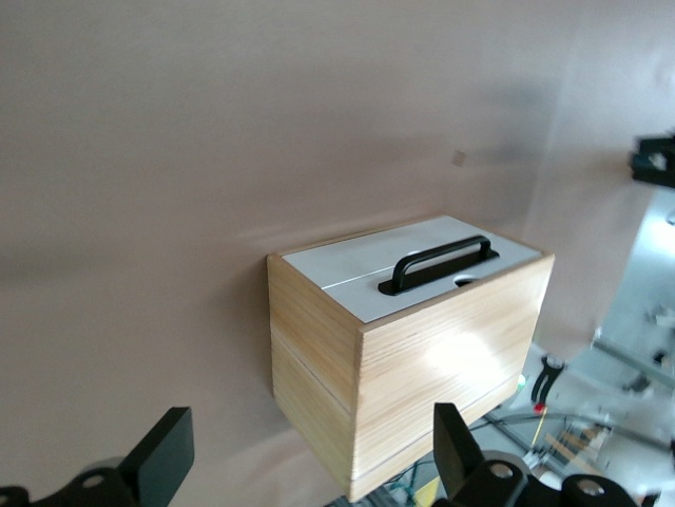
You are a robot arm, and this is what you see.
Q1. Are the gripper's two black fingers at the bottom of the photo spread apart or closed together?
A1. The gripper is open, with a wide gap between its fingers.

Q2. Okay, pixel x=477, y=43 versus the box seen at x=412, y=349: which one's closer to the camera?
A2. the box seen at x=412, y=349

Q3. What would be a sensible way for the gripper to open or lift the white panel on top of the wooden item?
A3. Grasp the black handle in the middle of its bar and pull gently.

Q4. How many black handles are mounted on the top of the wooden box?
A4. Just one

